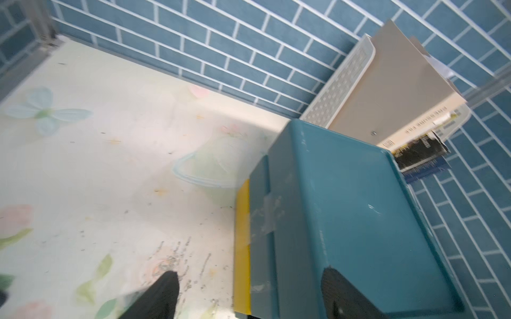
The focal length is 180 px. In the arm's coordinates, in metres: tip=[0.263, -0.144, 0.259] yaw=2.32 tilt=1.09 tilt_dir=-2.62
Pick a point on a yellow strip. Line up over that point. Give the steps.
Yellow strip: pixel (242, 235)
Spot straight below the gripper: (187, 286)
Error right in the picture ≈ 0.075 m
Error up in the picture ≈ 0.071 m
Picture right, in the arm's axes = (cos(yaw), sin(yaw)) = (cos(2.32), sin(2.32)) = (-0.681, 0.732)
Picture up, in the arm's axes = (-sin(yaw), cos(yaw)) = (-0.732, -0.681)
Move = error right × picture right + error up × picture up = 0.075 × (-0.681, 0.732) + 0.071 × (-0.732, -0.681) = (-0.103, 0.007) m
Target = tip + move = (0.263, -0.144) + (-0.103, 0.007) = (0.160, -0.137) m
Distance to move = √((-0.103)² + 0.007²) = 0.103 m
Already lined up (within 0.02 m)? 0.103 ≥ 0.02, so no
